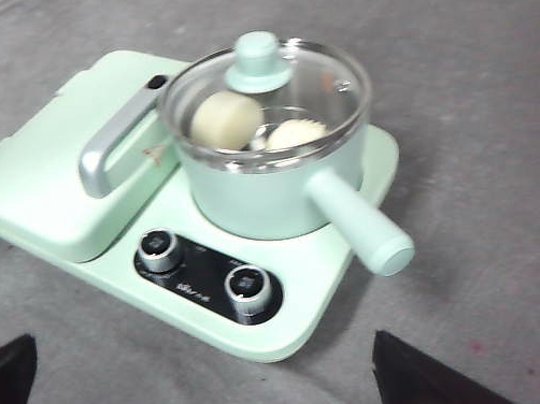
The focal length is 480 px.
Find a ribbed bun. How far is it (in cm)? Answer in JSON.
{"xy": [295, 134], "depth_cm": 37.6}
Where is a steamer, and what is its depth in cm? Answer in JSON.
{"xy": [266, 182], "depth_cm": 34.3}
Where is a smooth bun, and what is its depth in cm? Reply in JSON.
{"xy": [227, 119], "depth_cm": 39.9}
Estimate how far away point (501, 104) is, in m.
0.521
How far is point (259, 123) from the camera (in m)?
0.425
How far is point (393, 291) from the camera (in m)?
0.410
